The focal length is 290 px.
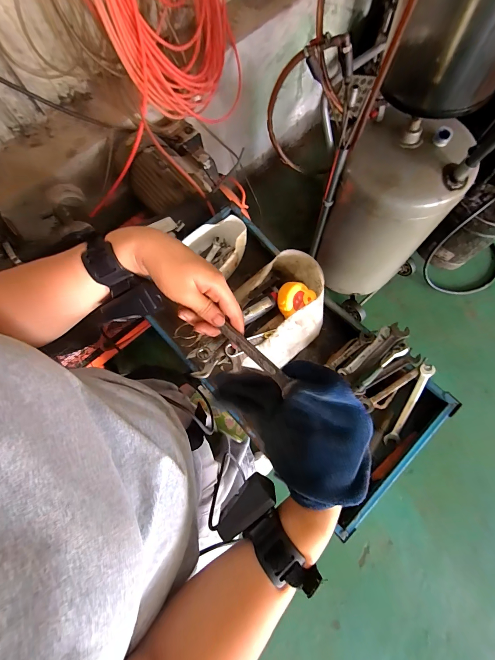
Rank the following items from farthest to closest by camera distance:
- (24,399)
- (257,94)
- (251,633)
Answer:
(257,94), (251,633), (24,399)

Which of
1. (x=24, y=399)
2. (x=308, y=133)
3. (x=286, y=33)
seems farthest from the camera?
(x=308, y=133)

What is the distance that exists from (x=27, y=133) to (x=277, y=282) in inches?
37.40

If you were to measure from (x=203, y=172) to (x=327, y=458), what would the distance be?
2.939 ft

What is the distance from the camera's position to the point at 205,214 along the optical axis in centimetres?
77.5

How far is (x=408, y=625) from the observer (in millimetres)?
1064

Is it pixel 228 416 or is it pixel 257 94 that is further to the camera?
pixel 257 94

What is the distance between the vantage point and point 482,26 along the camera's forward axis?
52.0 cm

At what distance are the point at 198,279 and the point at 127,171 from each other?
2.676 feet

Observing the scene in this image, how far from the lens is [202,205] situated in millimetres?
766

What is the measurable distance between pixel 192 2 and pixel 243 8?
227mm

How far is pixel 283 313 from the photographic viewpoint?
24.41 inches

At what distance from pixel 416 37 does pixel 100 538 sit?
1.097 meters

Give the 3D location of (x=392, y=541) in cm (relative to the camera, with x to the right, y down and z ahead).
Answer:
(58.1, 84.8, 117.2)

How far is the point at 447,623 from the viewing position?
101.5 cm

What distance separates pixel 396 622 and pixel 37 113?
2159 millimetres

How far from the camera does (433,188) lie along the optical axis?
2.486 feet

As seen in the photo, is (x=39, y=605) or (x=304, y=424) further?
(x=304, y=424)

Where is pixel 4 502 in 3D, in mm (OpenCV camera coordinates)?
(-134, 95, 160)

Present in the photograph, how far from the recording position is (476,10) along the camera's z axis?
1.673 ft

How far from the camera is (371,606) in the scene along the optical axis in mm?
1159

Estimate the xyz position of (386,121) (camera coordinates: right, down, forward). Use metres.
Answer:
(0.385, -0.579, 0.811)

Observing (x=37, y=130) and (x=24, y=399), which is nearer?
(x=24, y=399)
